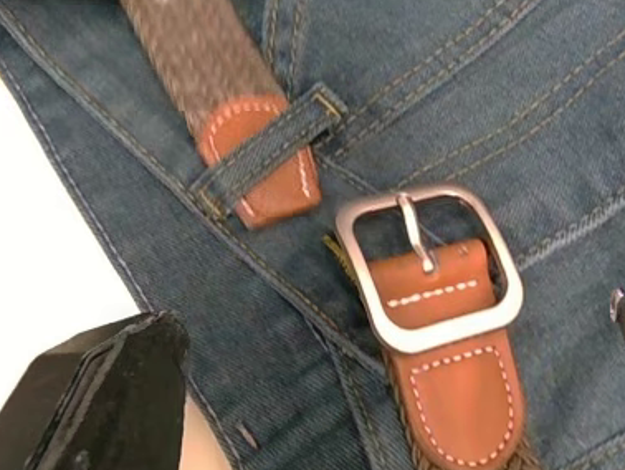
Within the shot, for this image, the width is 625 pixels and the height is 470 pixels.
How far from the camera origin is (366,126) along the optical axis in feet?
0.632

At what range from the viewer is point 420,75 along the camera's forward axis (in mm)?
199

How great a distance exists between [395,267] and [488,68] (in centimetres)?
8.3

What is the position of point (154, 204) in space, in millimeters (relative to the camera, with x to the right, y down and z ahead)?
(-43, -8, 182)

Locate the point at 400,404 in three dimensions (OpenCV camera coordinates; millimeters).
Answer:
(20, 39, 147)

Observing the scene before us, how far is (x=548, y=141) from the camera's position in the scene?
0.188 m

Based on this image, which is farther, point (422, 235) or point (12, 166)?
point (12, 166)

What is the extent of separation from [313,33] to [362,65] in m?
0.019

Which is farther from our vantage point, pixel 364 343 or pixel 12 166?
pixel 12 166

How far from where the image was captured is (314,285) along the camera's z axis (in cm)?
16.9

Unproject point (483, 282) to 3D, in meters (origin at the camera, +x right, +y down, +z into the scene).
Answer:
(0.040, 0.011, 0.151)

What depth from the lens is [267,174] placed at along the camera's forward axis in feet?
0.583

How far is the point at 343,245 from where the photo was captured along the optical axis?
6.07 inches

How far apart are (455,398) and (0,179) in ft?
0.495

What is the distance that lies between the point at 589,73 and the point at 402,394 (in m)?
0.116

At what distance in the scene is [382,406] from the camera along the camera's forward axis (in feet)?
0.503

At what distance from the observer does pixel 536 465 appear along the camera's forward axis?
14.5 centimetres

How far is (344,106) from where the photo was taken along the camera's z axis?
0.613 feet

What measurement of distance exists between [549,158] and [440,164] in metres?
0.031

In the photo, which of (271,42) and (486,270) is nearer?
(486,270)

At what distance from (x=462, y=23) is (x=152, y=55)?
9.4 cm
